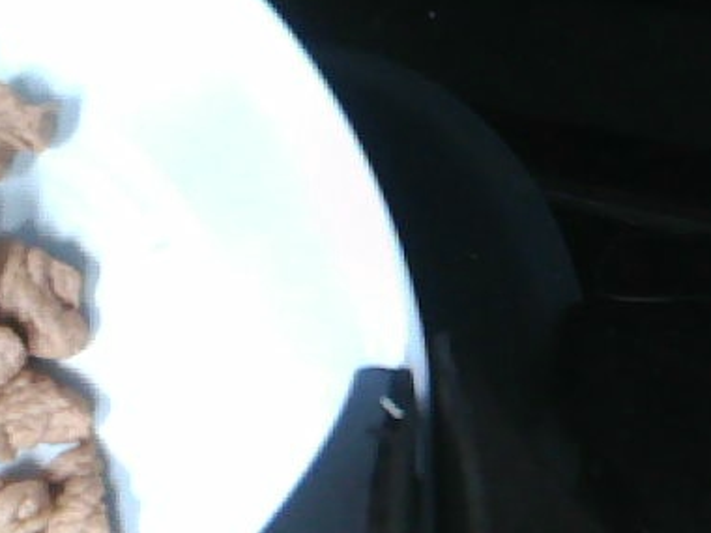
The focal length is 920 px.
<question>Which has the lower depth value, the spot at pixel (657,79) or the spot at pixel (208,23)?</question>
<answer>spot at pixel (208,23)</answer>
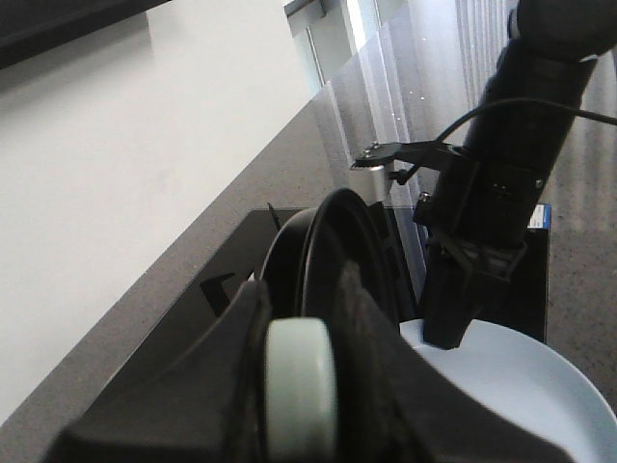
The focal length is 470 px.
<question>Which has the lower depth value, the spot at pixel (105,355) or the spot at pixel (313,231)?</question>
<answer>spot at pixel (313,231)</answer>
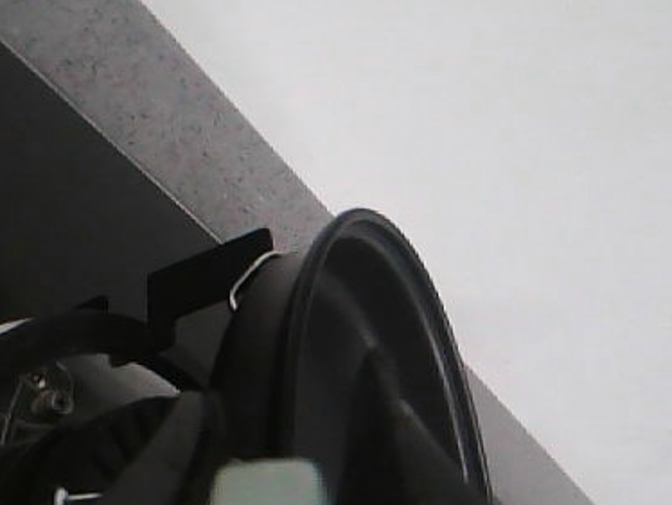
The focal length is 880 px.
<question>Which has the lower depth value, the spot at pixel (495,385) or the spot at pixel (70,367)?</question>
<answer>spot at pixel (70,367)</answer>
